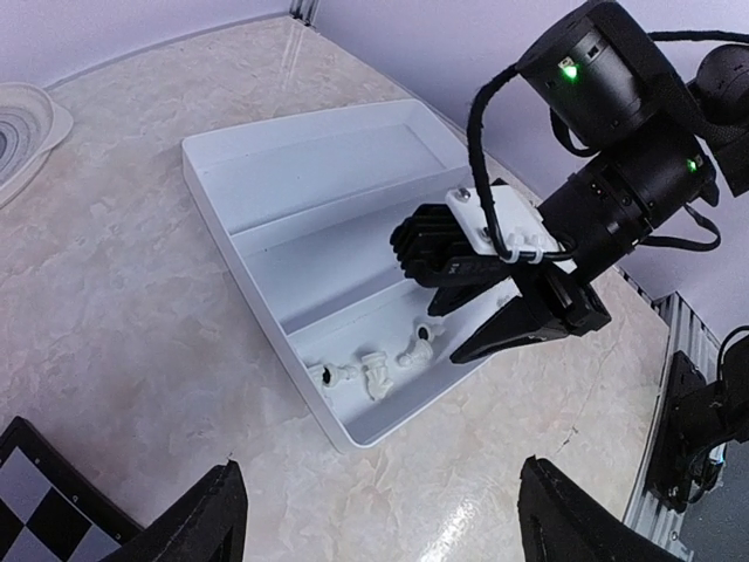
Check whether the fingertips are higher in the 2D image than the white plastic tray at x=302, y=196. no
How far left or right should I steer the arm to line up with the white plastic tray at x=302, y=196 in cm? 6.3 left
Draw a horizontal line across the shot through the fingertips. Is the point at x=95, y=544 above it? no
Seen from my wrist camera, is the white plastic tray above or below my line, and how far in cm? 0.1 up
